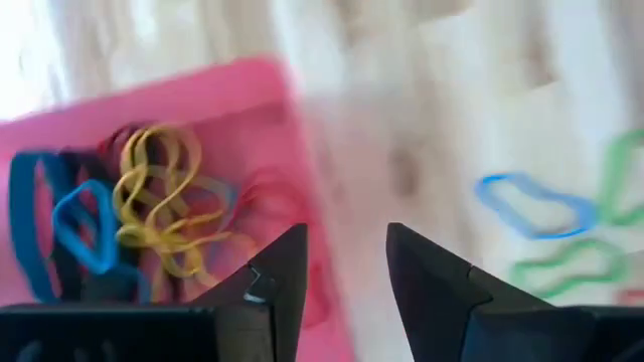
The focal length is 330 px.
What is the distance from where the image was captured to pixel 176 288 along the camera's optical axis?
235 millimetres

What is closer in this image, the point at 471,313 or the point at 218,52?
the point at 471,313

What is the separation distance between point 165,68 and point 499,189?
25.3 cm

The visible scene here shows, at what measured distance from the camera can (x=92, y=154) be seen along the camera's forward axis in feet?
0.72

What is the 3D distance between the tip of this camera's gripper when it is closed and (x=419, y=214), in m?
0.13

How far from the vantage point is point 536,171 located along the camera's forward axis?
0.22 meters

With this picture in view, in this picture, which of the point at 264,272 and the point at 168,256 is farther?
the point at 168,256

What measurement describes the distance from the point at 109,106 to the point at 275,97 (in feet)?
0.33

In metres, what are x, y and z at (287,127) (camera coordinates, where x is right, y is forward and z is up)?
(-0.026, 0.232, 0.040)

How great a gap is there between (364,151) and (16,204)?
25.3 centimetres

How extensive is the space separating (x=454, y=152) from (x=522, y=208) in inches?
2.39

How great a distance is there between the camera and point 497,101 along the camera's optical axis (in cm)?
22.0

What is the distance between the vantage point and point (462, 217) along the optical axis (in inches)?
8.87

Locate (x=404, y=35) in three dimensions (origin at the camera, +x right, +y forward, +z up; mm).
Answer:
(55, 223, 102)

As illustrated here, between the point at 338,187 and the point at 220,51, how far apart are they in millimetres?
129

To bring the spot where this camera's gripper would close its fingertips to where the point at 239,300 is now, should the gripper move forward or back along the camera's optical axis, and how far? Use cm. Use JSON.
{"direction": "back", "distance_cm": 5.1}

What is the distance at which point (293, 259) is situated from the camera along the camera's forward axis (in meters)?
0.08

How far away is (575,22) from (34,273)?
1.341 feet

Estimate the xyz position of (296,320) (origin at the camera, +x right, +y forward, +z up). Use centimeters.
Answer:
(-0.7, 8.3, -3.5)

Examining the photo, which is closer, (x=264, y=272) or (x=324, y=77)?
(x=264, y=272)

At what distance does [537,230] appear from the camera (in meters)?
0.22

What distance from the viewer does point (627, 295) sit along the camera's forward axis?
0.22 meters

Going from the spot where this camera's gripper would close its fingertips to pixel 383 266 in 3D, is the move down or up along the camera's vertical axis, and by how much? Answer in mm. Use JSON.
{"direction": "down", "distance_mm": 40}

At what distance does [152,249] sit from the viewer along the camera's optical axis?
225mm

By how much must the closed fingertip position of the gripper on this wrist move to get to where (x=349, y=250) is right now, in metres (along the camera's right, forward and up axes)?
(0.008, 0.123, -0.029)
